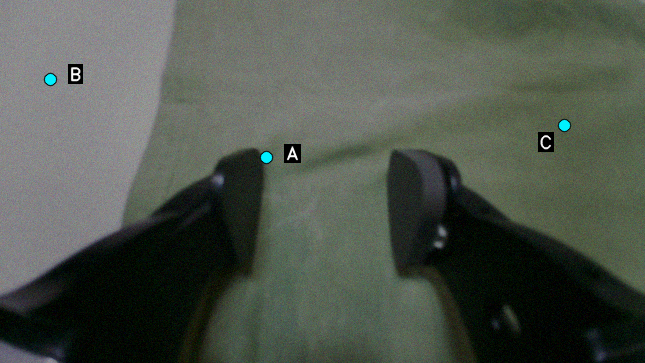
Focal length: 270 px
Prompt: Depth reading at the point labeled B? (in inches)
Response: 4.9

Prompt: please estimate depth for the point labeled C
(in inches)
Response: 5.0

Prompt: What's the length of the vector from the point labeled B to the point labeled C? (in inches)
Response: 9.5

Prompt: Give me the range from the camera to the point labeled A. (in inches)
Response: 4.6

